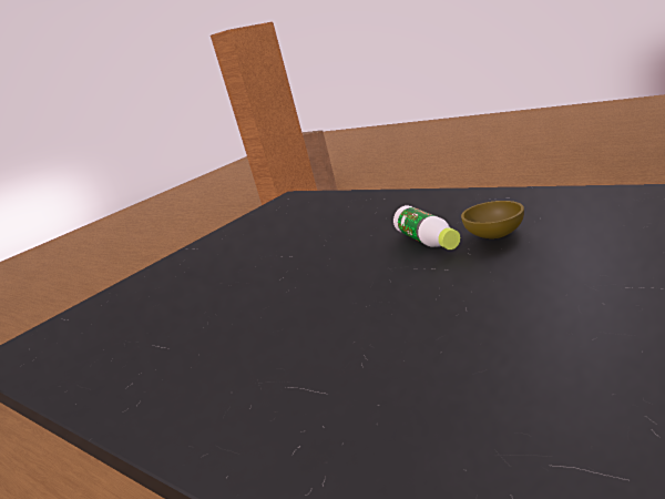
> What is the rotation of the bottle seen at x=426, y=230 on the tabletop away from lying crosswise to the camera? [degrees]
69
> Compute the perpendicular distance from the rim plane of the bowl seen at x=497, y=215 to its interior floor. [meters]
0.03
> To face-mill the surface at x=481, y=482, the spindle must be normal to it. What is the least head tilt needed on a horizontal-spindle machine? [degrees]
90
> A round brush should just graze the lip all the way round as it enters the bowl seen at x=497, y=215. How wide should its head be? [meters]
0.09
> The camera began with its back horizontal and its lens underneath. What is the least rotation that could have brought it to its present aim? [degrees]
69
